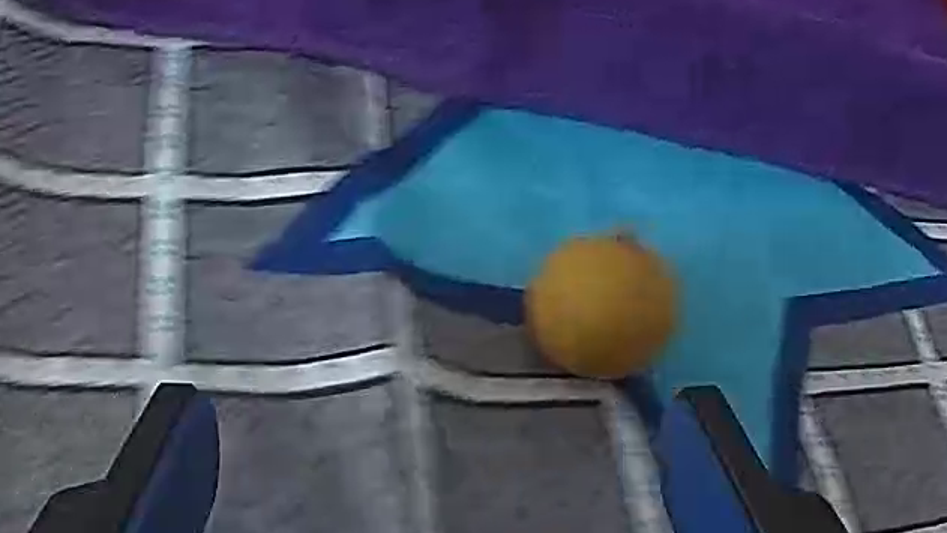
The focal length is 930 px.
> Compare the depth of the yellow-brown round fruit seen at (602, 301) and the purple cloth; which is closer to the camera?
the yellow-brown round fruit
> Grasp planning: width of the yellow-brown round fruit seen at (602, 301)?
approx. 2.7 cm
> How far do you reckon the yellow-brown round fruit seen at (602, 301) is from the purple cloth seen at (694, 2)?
approx. 7.0 cm
